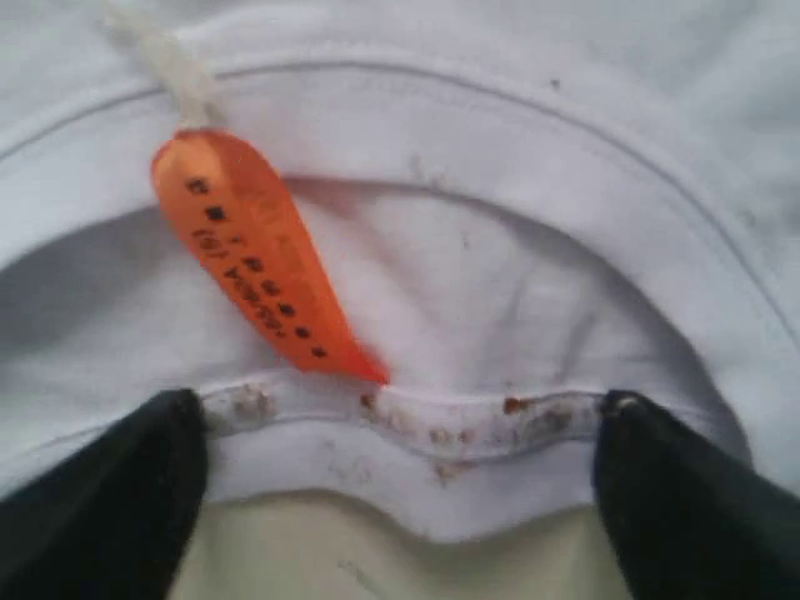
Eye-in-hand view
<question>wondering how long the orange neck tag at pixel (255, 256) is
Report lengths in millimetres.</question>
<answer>50 millimetres</answer>
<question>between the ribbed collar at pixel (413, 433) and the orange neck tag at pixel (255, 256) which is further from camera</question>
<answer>The ribbed collar</answer>
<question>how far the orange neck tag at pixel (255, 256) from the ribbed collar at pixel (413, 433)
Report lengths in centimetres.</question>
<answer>4.6 centimetres</answer>
